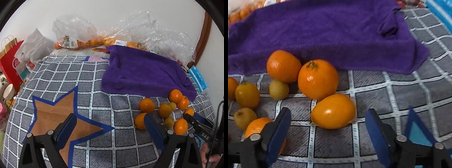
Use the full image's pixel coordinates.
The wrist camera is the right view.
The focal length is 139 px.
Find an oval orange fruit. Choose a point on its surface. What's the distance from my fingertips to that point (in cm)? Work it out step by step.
Where the fingertips would meet: pixel (328, 113), depth ≈ 12.9 cm
Oval orange fruit: pixel (333, 111), depth ≈ 11.6 cm
Ahead = object depth − fingertip depth = 11.6 − 12.9 = -1.3 cm
Right of the fingertips ≈ 0.3 cm
Down from the fingertips ≈ -0.5 cm
Total distance = √(ahead² + right² + down²) = √((-1.3)² + 0.3² + (-0.5)²) = 1.4 cm
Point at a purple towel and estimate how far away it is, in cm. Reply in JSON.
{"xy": [325, 28], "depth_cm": 24.1}
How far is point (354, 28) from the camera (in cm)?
22.8
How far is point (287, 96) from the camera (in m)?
0.16
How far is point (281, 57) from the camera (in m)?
0.14
